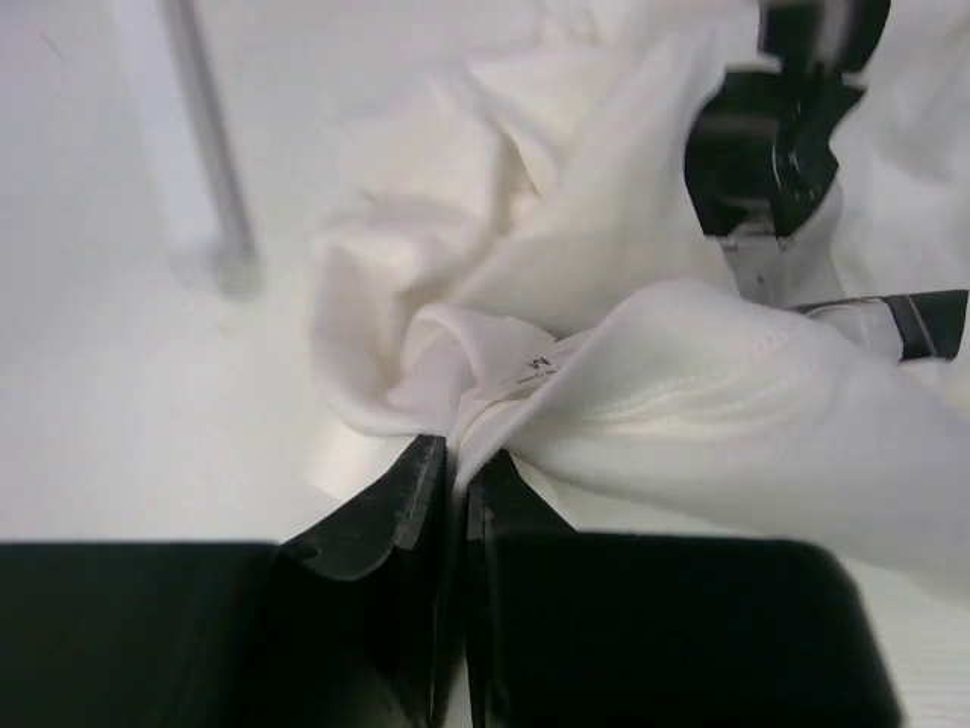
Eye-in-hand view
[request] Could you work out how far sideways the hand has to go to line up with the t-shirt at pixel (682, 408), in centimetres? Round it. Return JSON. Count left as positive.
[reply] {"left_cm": -5}
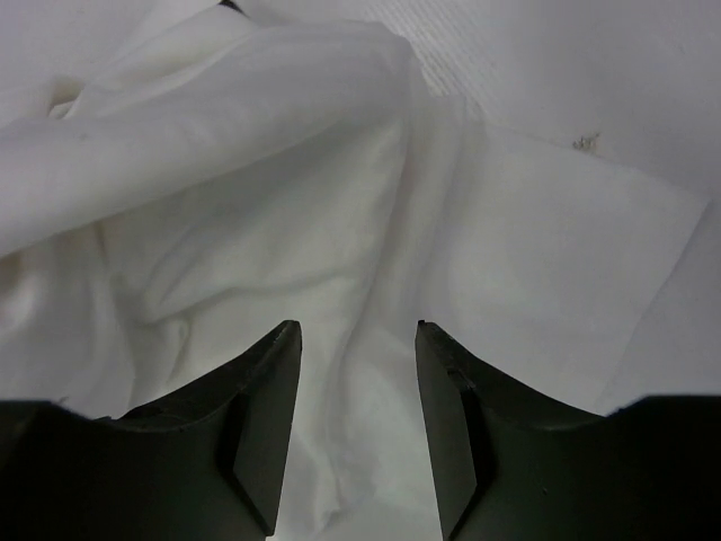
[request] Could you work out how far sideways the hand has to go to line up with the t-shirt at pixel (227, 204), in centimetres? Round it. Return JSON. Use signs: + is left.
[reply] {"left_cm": 5}
